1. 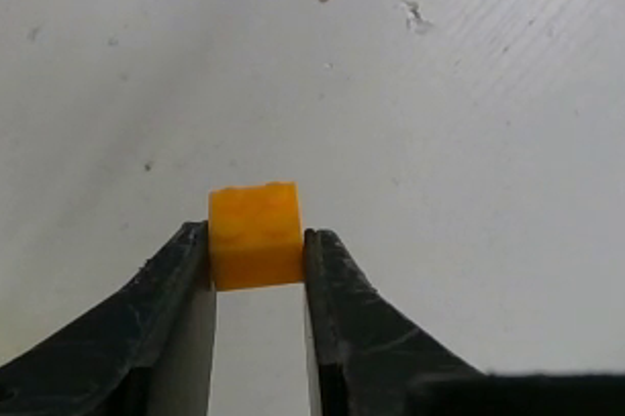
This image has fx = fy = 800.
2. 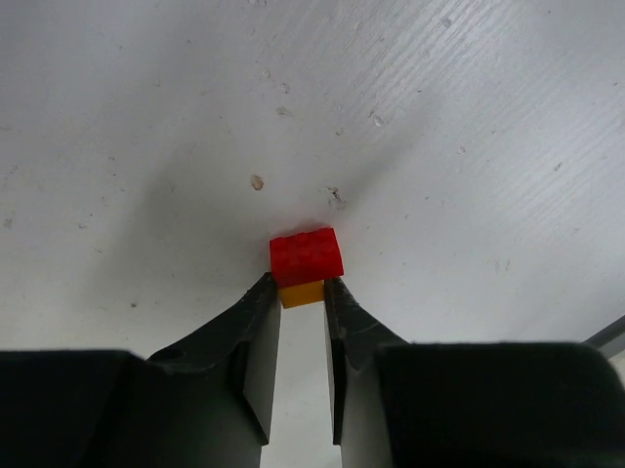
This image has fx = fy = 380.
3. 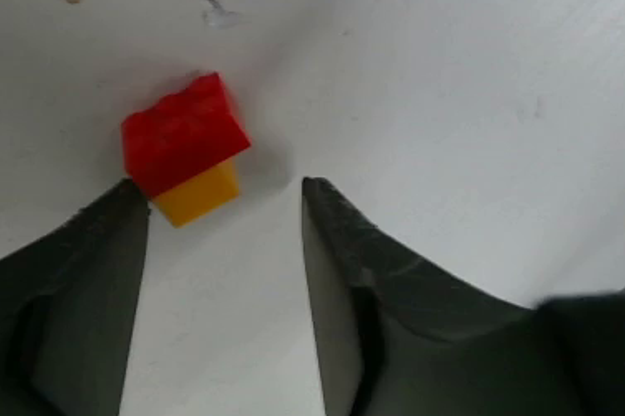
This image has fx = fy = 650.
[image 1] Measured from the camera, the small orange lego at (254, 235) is 5.3 inches away.
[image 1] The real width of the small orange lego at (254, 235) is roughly 0.6 inches.
